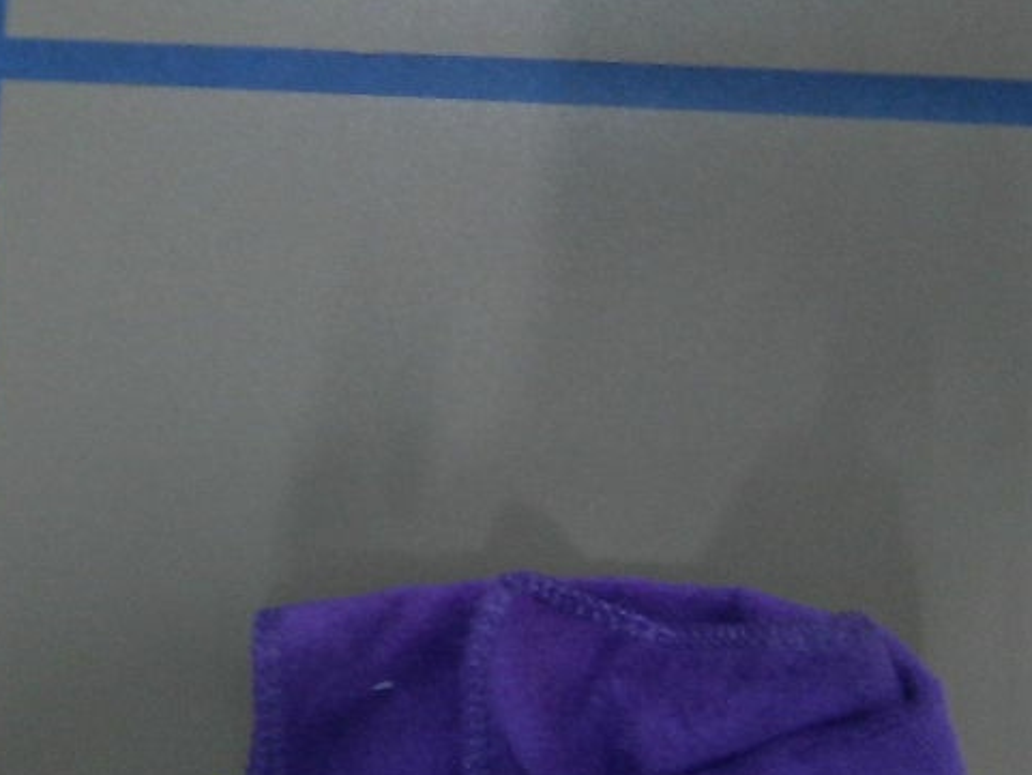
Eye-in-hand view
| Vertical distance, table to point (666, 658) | 0.020m |
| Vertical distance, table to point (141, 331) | 0.000m |
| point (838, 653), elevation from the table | 0.033m |
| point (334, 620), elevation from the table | 0.016m |
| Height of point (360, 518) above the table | 0.000m |
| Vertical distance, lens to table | 0.224m |
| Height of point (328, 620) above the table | 0.016m |
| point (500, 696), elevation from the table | 0.019m |
